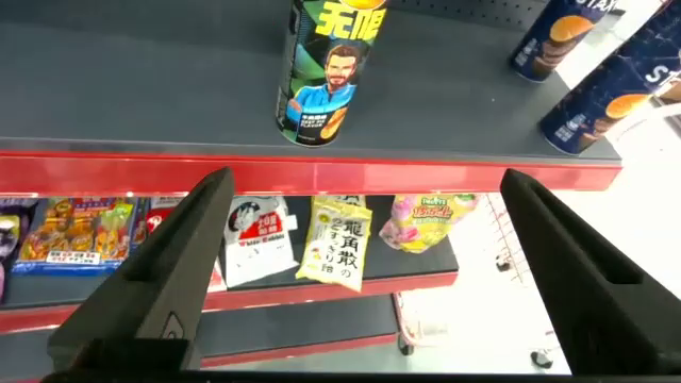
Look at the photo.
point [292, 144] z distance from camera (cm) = 33
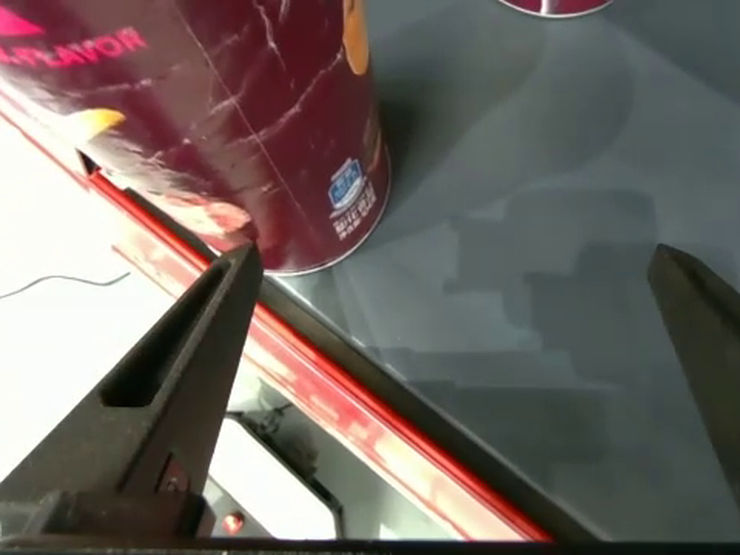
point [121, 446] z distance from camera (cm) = 7
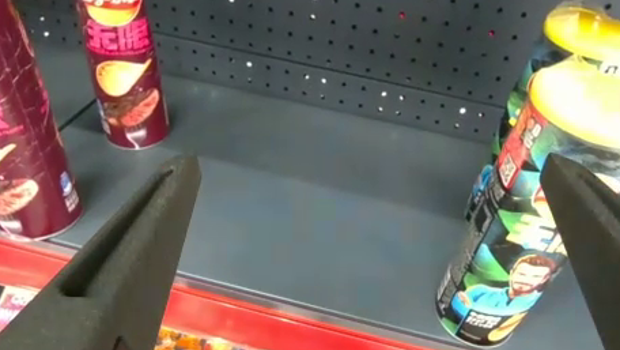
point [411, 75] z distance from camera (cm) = 53
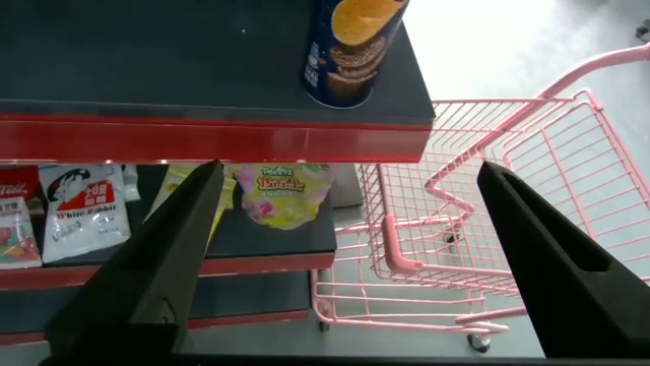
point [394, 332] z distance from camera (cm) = 106
